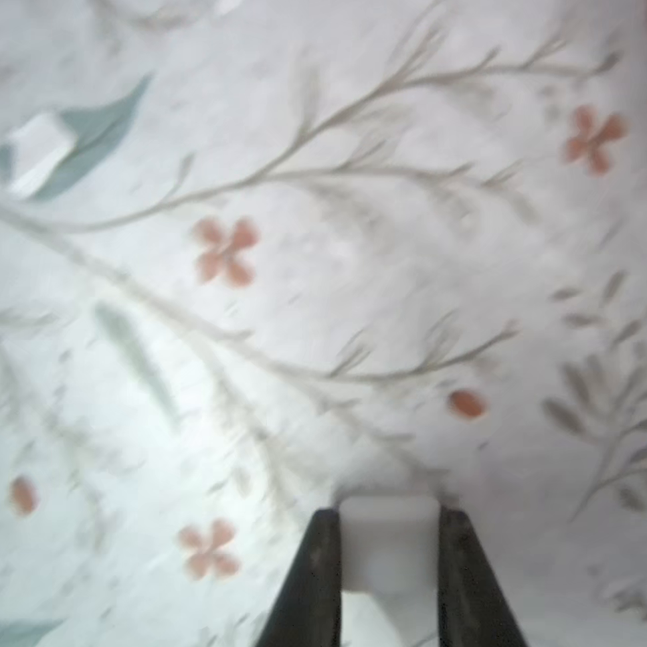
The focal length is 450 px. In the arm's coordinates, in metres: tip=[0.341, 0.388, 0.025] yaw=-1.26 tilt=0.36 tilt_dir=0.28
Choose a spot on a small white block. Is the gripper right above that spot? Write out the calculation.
Small white block: pixel (385, 538)
Going straight down, the gripper lands at: (392, 539)
Error right in the picture ≈ -0.002 m
Error up in the picture ≈ 0.002 m
Picture right, in the arm's axes = (cos(yaw), sin(yaw)) = (cos(-1.26), sin(-1.26)) = (0.306, -0.952)
Picture up, in the arm's axes = (-sin(yaw), cos(yaw)) = (0.952, 0.306)
Move = error right × picture right + error up × picture up = -0.002 × (0.306, -0.952) + 0.002 × (0.952, 0.306) = (0.001, 0.003) m
Goal = tip + move = (0.341, 0.388) + (0.001, 0.003) = (0.342, 0.391) m
Distance to move = √(0.001² + 0.003²) = 0.003 m
Lined up (within 0.02 m)? 0.003 < 0.02, so yes
